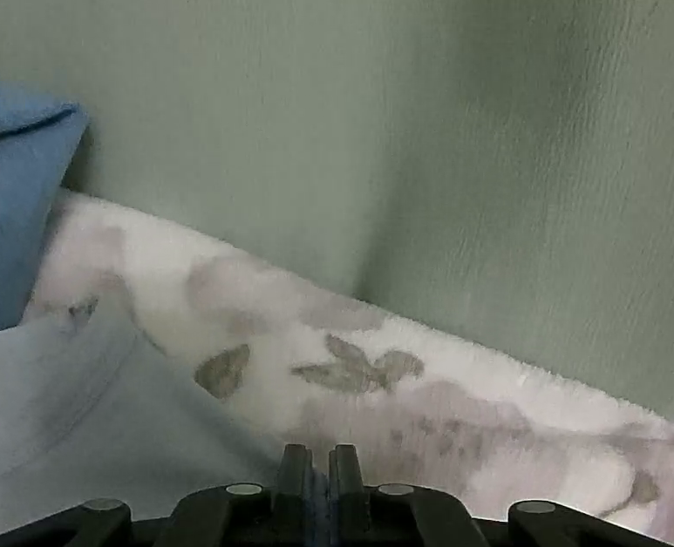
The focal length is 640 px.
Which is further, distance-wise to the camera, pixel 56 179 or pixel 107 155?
pixel 107 155

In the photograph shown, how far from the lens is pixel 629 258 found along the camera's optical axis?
173 millimetres

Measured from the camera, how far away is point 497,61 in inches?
6.70

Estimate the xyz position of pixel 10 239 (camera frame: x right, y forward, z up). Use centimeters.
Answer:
(-10.3, 18.7, 1.1)

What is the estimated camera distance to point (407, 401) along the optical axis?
19.4cm

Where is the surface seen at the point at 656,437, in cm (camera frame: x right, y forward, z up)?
(10.4, 18.9, -5.2)

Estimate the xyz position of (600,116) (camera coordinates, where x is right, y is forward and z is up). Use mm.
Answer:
(67, 154, 40)

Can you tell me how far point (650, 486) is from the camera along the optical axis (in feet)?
0.569

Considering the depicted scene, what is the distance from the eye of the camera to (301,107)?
0.692 ft

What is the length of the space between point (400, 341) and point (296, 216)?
60 millimetres

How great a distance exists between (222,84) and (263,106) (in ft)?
0.051

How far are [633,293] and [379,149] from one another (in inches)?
3.69

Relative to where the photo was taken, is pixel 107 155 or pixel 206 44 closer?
pixel 206 44

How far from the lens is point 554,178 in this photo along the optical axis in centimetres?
17.2

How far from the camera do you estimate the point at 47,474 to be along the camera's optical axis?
13.2 centimetres

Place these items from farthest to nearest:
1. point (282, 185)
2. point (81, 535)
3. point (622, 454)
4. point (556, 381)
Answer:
point (282, 185) > point (556, 381) > point (622, 454) > point (81, 535)

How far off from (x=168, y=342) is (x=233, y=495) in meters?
0.113

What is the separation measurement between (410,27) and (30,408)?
0.149 meters

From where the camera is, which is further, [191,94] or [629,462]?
[191,94]

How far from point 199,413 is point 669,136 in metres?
0.135

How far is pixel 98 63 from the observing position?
208 mm

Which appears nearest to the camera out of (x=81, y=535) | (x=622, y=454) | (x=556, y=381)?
(x=81, y=535)

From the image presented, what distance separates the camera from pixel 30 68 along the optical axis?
21.9 cm
